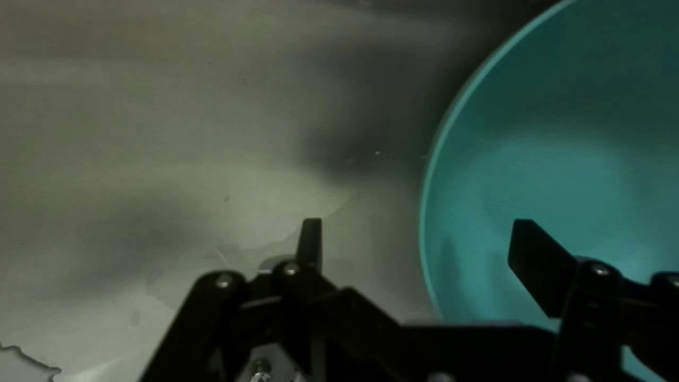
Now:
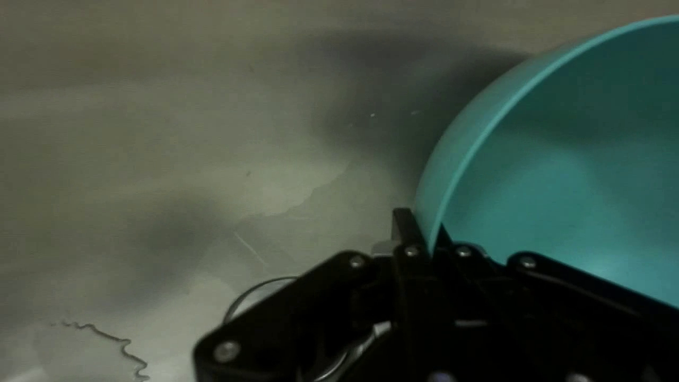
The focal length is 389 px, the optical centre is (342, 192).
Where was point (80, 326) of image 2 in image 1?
[4, 347]
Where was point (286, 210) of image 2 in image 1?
[264, 244]
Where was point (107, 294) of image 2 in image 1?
[44, 316]
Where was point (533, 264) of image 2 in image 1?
on the gripper
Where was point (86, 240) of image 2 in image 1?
[25, 252]
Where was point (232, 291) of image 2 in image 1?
hidden
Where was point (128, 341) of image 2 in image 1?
[58, 370]
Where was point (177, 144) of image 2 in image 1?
[146, 155]
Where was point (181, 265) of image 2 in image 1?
[134, 292]
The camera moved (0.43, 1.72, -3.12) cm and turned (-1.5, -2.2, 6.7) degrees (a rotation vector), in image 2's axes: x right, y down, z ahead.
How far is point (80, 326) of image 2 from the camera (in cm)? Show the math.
In image 1: (4, 347)
Lens distortion: small
Corrected for the turn = (4, 347) rotated by (1.5, 2.2, -6.7) degrees = (52, 367)
Disparity in y = 367 - 326 = 41 px
Pixels from centre = 367 - 192 = 175 px
Depth = (focal length * move down - pixels from centre * move ahead) / disparity = (389 * 1.72 - 175 * (-3.12)) / 41 = (669.08 - (-546)) / 41 = 1215.08 / 41 = 29.6 cm
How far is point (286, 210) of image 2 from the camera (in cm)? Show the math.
In image 1: (264, 244)
Lens distortion: small
Corrected for the turn = (264, 244) rotated by (1.5, 2.2, -6.7) degrees = (286, 241)
Disparity in y = 241 - 210 = 31 px
Pixels from centre = 241 - 192 = 49 px
Depth = (focal length * move down - pixels from centre * move ahead) / disparity = (389 * 1.72 - 49 * (-3.12)) / 31 = (669.08 - (-152.88)) / 31 = 821.96 / 31 = 26.5 cm
